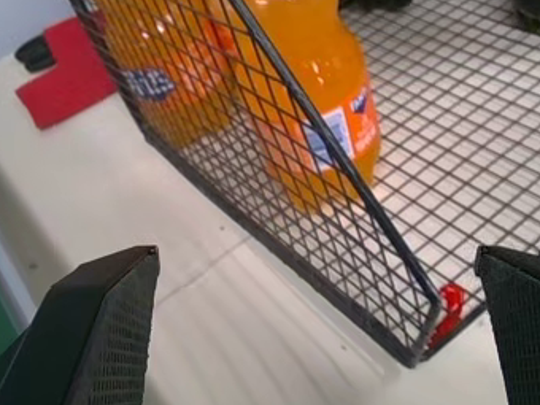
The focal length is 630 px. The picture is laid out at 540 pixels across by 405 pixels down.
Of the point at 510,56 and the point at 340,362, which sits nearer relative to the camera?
the point at 340,362

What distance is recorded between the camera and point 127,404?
8.2 centimetres

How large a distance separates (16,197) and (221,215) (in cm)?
16.2

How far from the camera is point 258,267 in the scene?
12.80 inches

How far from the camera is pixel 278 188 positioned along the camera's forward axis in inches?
13.82

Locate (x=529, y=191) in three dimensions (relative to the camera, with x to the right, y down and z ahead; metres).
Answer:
(0.127, -0.005, 0.308)

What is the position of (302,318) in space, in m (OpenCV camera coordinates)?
(0.015, 0.055, 0.296)

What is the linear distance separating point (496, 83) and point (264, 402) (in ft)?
0.76

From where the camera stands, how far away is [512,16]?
0.41 m

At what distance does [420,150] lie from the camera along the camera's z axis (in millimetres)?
350

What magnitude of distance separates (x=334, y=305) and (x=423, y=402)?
6.1 centimetres

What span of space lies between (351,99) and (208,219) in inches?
4.63

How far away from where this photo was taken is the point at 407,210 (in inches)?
12.75

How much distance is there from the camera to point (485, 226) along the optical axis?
0.989 ft

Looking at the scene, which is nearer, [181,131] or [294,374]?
[294,374]

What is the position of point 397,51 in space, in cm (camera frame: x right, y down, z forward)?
(8.4, -9.9, 41.6)

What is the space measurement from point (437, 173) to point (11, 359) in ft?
0.96

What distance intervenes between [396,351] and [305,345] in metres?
0.04

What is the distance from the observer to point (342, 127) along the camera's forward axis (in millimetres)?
288

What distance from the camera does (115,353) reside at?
78 mm

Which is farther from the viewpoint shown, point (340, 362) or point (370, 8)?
point (370, 8)
